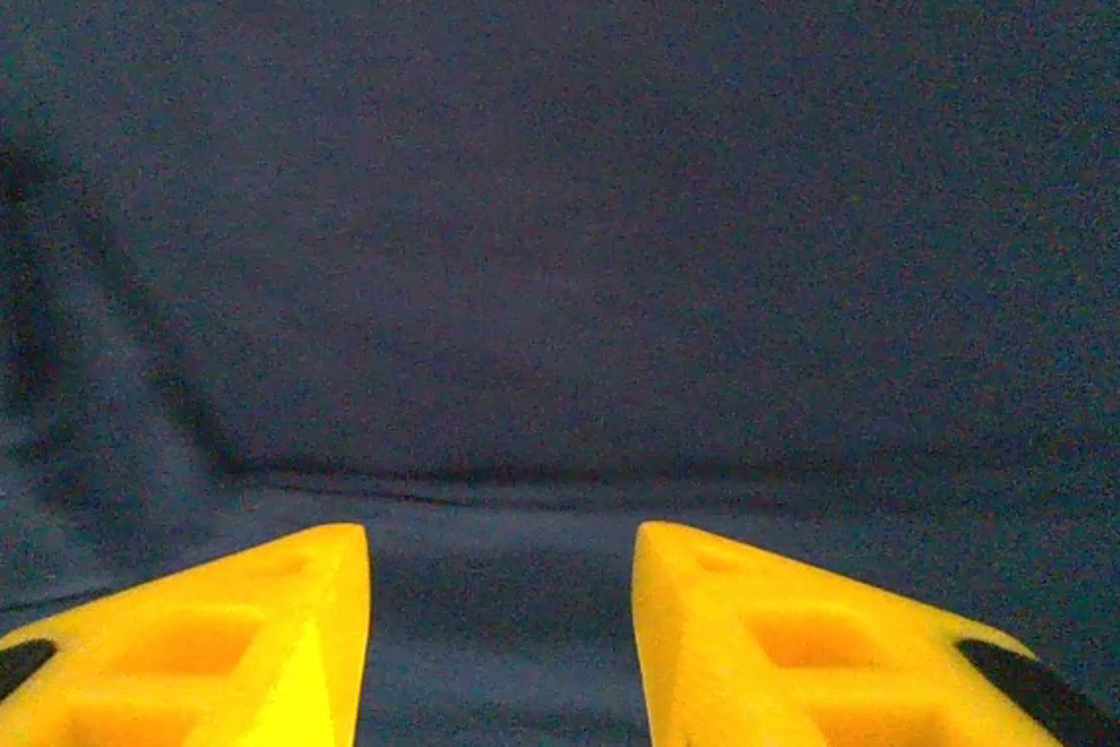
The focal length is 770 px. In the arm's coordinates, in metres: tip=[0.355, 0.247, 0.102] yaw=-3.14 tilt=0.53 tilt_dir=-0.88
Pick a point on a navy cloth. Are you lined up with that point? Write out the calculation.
Navy cloth: at (498, 185)
Going straight down, the gripper lands at: (630, 408)
Error right in the image ≈ -0.031 m
Error up in the image ≈ 0.050 m
Image right, in the arm's axes = (cos(yaw), sin(yaw)) = (cos(-3.14), sin(-3.14)) = (-1.000, -0.002)
Image up, in the arm's axes = (-sin(yaw), cos(yaw)) = (0.002, -1.000)
Move = error right * image right + error up * image up = -0.031 * (-1.000, -0.002) + 0.050 * (0.002, -1.000) = (0.031, -0.050) m
Goal = tip + move = (0.355, 0.247) + (0.031, -0.050) = (0.386, 0.197) m
Distance to move = sqrt(0.031^2 + (-0.050)^2) = 0.059 m
Lined up (within 0.02 m)? 0.059 >= 0.02, so no
